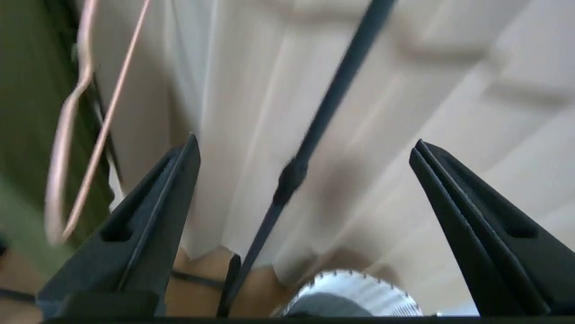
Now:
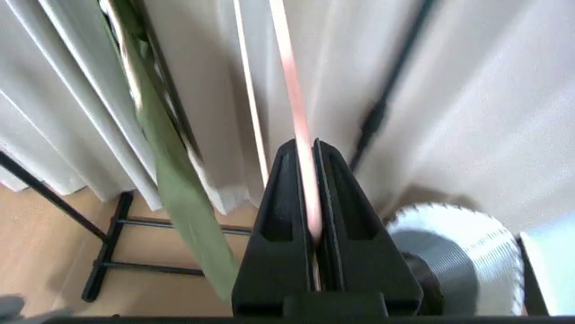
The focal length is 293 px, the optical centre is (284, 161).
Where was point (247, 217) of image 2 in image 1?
hidden
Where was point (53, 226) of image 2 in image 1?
out of view
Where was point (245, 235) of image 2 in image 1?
hidden
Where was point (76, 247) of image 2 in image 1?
out of view
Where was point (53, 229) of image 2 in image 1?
out of view
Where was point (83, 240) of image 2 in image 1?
out of view
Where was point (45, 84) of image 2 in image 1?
out of view
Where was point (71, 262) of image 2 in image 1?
out of view
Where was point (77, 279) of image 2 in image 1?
out of view
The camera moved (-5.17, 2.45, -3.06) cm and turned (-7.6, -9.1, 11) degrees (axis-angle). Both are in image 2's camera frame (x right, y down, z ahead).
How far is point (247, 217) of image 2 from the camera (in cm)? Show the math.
Match in image 1: hidden, so can't triangulate
Depth ~ 110.9 cm
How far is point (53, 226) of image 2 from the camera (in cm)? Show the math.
Match in image 1: out of view, so can't triangulate
Depth ~ 105.1 cm
